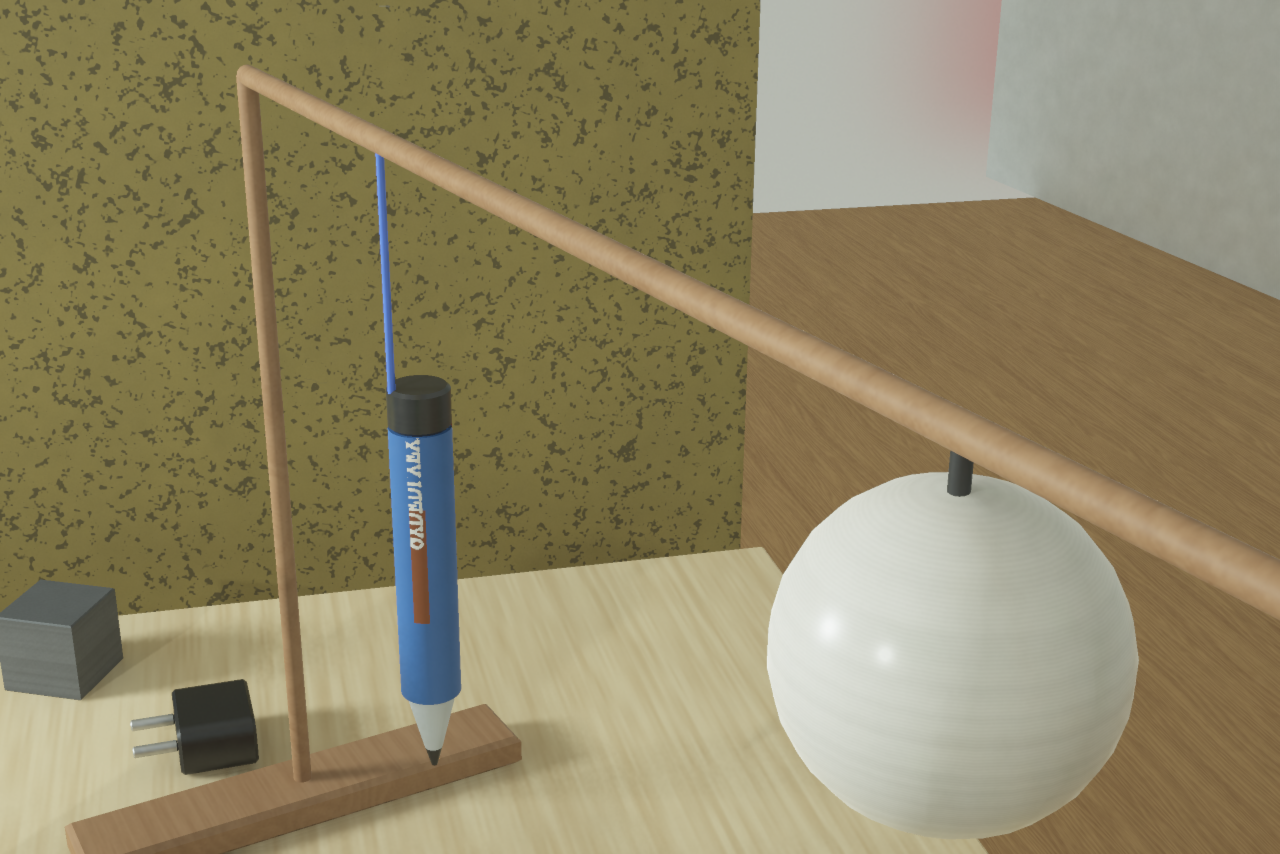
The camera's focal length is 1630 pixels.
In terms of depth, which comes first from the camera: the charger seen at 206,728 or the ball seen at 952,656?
the ball

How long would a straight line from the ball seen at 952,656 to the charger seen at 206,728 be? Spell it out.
forty-four centimetres

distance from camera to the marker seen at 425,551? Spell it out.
forty-five centimetres

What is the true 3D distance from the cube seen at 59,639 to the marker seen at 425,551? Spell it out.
twenty-seven centimetres

